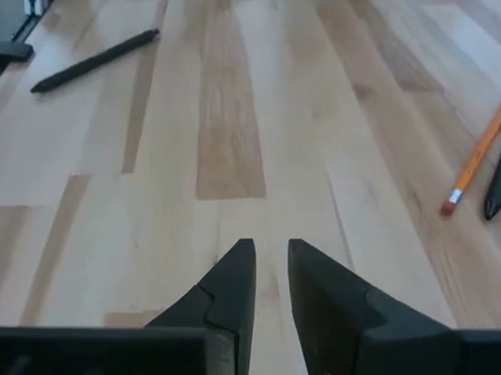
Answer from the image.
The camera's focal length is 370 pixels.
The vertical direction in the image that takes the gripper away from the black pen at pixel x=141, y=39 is down.
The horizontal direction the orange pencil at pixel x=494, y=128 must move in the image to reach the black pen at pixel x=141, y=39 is left.
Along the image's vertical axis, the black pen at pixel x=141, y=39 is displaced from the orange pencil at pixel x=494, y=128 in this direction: up.
